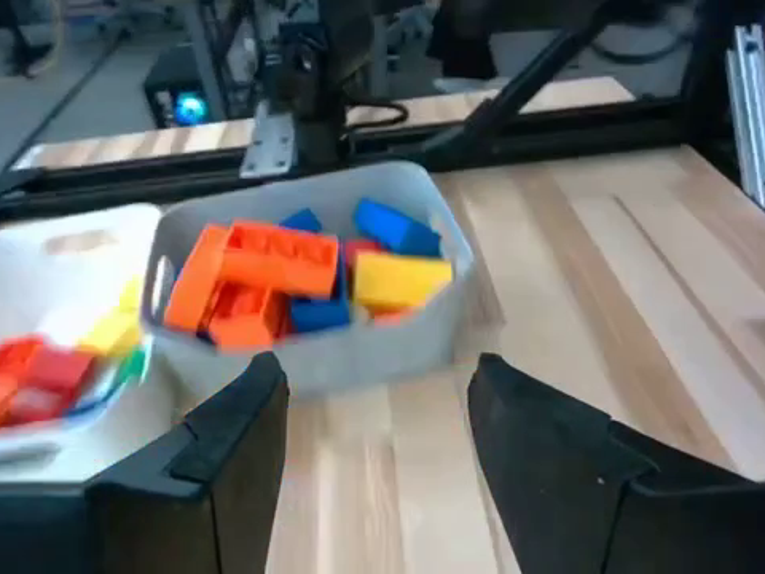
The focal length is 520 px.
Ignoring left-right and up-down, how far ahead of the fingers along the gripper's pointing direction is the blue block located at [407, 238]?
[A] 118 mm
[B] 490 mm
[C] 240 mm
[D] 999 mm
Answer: [C] 240 mm
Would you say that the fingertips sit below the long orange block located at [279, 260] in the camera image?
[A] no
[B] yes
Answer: [B] yes
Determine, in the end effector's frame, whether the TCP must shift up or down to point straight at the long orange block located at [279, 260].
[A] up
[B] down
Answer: [B] down
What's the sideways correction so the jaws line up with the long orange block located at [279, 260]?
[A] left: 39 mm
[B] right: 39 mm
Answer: [A] left: 39 mm
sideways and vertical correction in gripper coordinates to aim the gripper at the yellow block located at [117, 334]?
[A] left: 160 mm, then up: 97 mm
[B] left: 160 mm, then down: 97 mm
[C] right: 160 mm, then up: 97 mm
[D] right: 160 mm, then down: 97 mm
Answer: [B] left: 160 mm, then down: 97 mm
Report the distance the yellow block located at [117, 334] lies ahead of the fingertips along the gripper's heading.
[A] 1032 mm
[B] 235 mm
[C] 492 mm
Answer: [B] 235 mm
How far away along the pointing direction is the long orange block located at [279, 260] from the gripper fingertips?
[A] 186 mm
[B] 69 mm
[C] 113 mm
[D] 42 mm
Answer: [A] 186 mm
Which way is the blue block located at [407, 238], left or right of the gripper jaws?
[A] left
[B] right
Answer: [B] right
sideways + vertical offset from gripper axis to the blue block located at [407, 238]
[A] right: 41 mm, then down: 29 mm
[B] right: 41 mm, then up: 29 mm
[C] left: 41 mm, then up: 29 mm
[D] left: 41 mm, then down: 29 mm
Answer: [A] right: 41 mm, then down: 29 mm
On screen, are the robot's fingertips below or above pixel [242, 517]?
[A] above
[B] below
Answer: [A] above
